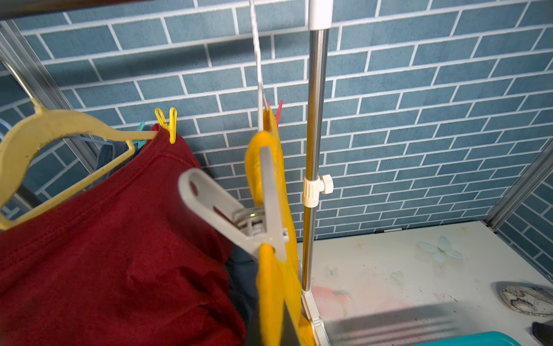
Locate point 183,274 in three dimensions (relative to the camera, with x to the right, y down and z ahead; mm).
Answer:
(-145, 137, 322)

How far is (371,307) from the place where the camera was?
20.68 inches

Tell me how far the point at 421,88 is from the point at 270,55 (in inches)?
13.42

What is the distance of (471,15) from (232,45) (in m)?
0.438

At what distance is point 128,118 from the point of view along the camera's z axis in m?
0.438

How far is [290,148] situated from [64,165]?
50.2cm

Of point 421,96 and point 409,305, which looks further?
point 409,305

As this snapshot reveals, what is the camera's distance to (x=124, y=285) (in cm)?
23.1

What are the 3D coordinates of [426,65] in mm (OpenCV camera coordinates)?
(317, -230, 395)

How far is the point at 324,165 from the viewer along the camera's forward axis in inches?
20.20

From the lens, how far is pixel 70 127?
18.9 cm

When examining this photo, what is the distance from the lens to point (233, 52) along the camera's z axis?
0.372 metres

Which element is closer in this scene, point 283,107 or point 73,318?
point 73,318

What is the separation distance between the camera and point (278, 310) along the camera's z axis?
0.076 metres

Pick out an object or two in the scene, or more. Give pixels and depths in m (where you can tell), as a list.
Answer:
- slate blue t-shirt [113, 153]
- grey-white clothespin [239, 209]
- yellow hanger [45, 128]
- yellow clothespin [170, 126]: 0.344 m

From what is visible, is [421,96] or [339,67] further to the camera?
[421,96]

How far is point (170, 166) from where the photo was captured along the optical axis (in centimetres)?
33.1

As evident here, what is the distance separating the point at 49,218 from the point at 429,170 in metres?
0.781
